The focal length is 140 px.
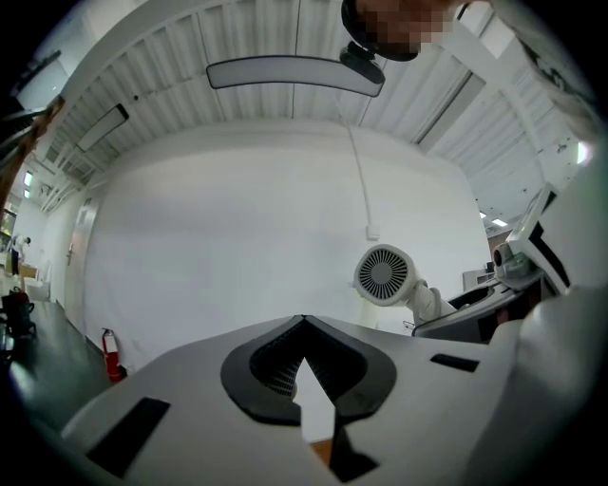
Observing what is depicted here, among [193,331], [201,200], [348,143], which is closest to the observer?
[193,331]

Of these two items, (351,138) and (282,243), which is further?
(351,138)

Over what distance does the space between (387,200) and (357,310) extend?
2.704 feet

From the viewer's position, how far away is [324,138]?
1113 millimetres

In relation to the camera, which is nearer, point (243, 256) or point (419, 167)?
point (243, 256)

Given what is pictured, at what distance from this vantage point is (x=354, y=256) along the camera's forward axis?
85.4 cm

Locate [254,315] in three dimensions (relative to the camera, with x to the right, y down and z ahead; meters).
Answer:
(-0.276, 0.399, 0.730)

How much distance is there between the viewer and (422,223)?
0.963m

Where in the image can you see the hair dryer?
[385, 274]

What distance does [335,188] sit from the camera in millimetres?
972

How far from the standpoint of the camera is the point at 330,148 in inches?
42.48

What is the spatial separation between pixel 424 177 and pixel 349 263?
1244 mm

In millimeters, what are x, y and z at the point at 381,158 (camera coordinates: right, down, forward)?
(716, -797, 1107)

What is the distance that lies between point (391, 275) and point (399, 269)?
0.036ft

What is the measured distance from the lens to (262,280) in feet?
2.568

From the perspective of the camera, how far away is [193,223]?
838mm

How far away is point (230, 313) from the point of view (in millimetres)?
721

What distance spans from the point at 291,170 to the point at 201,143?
0.982 metres
